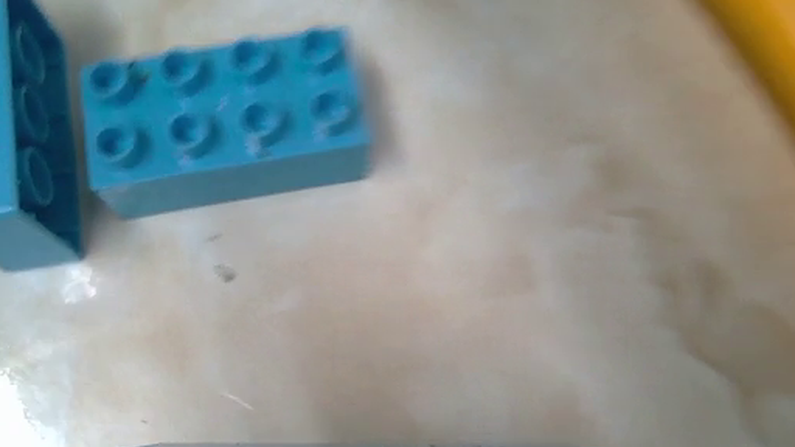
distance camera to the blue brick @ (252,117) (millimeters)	139
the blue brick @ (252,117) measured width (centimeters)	3.6
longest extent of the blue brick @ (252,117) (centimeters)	6.4
